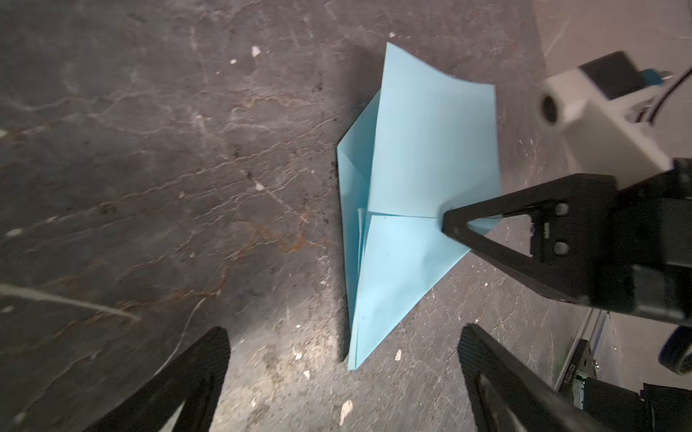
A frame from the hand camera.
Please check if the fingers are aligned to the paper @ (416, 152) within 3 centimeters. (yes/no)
No.
